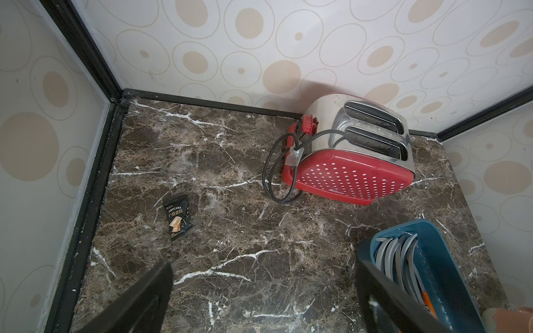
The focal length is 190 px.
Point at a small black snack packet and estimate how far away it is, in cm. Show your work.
Pixel: (176, 207)
Edges: (174, 199), (183, 233)
Size in the image = sqrt((183 - 174)^2 + (233 - 199)^2) = 35 px
Actual size: about 7.2 cm
Distance = focal length * actual size / size in the image = 190 * 7.2 / 35 = 39.1 cm
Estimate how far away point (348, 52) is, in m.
0.463
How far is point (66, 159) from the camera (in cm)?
38.2
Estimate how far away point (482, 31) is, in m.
0.425
